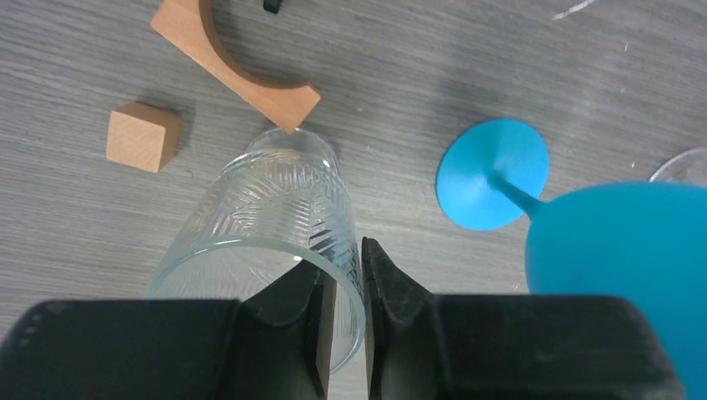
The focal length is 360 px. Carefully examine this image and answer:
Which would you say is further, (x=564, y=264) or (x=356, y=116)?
(x=356, y=116)

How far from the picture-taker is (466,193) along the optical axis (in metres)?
0.23

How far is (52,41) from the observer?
170 millimetres

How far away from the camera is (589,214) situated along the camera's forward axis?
118 millimetres

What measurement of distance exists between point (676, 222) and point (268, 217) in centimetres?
11.4

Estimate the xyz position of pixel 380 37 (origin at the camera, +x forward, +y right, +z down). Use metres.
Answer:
(0.187, 0.014, -0.086)

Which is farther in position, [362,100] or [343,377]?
[343,377]

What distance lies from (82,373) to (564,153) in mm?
257

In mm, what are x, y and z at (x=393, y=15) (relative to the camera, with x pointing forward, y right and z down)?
(184, 20, -95)

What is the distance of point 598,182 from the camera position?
241mm

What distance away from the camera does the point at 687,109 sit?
22.6 cm

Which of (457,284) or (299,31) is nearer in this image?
(299,31)

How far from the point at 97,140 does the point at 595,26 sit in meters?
0.28

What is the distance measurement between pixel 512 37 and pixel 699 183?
17.9 centimetres

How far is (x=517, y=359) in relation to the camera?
3.1cm

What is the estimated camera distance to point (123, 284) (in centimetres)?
22.8

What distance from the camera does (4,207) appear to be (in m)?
0.20

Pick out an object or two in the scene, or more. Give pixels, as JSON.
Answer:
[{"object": "tumbler", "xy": [267, 200]}]
